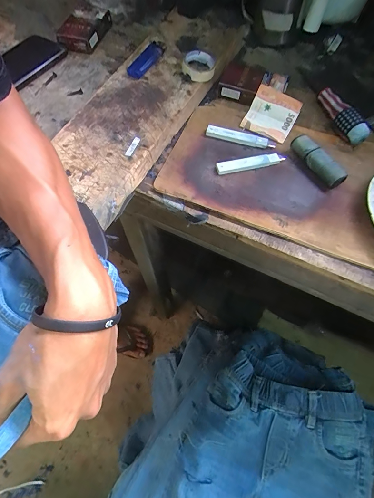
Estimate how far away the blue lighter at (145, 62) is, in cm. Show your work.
Edges: (160, 43), (129, 76)
True size ≈ 6.9 cm
Size in pixels = √((160 − 129)² + (76 − 43)²) = 45 px
Focal length ≈ 280 px
Depth = focal length × true size ÷ size in pixels = 280 × 6.9 ÷ 45 = 42.9 cm
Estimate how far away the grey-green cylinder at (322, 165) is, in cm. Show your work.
Edges: (295, 138), (341, 183)
True size ≈ 8.3 cm
Size in pixels = √((341 − 295)² + (183 − 138)²) = 64 px
Depth = focal length × true size ÷ size in pixels = 280 × 8.3 ÷ 64 = 36.3 cm
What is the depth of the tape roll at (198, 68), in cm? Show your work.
Edges: (181, 66), (215, 66)
True size ≈ 4.9 cm
Size in pixels = 215 − 181 = 34 px
Depth = focal length × true size ÷ size in pixels = 280 × 4.9 ÷ 34 = 40.4 cm
